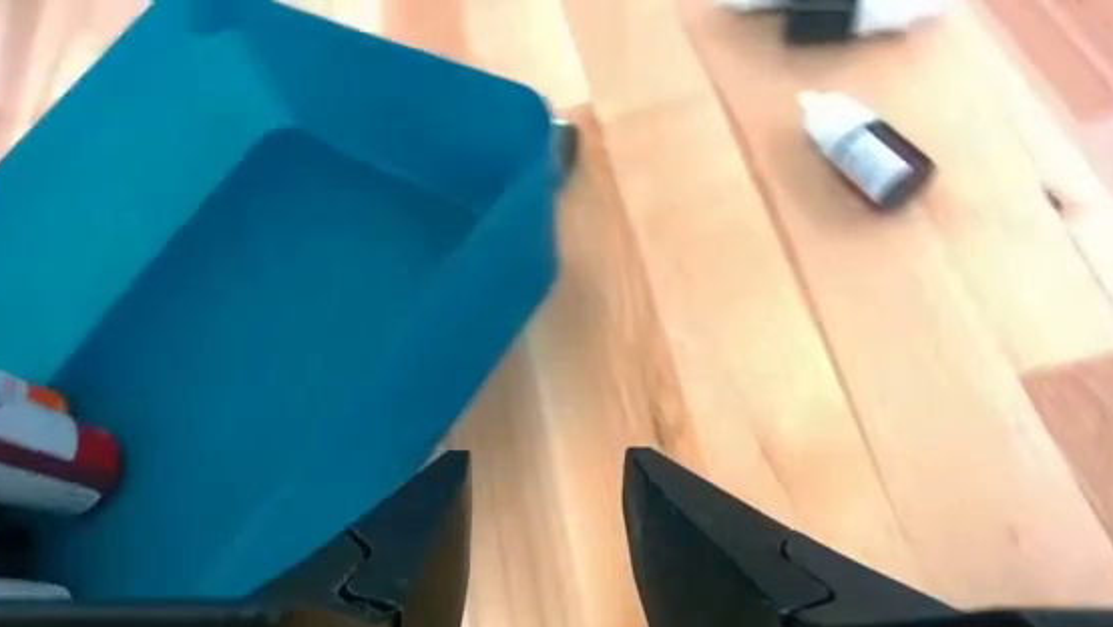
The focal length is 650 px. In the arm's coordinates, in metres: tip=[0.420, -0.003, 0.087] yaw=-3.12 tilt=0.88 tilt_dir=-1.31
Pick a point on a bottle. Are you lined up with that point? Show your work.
Bottle: at (870, 151)
Going straight down, the gripper lands at: (614, 579)
Offset right in the picture ~ 0.091 m
Offset up in the picture ~ 0.117 m
Picture right, in the arm's axes = (cos(yaw), sin(yaw)) = (cos(-3.12), sin(-3.12)) = (-1.000, -0.022)
Picture up, in the arm's axes = (-sin(yaw), cos(yaw)) = (0.022, -1.000)
Move = offset right * picture right + offset up * picture up = 0.091 * (-1.000, -0.022) + 0.117 * (0.022, -1.000) = (-0.088, -0.119) m
New position = tip + move = (0.420, -0.003) + (-0.088, -0.119) = (0.332, -0.122) m
Length of the move = sqrt((-0.088)**2 + (-0.119)**2) = 0.148 m
Lined up (within 0.02 m)? 0.148 >= 0.02, so no
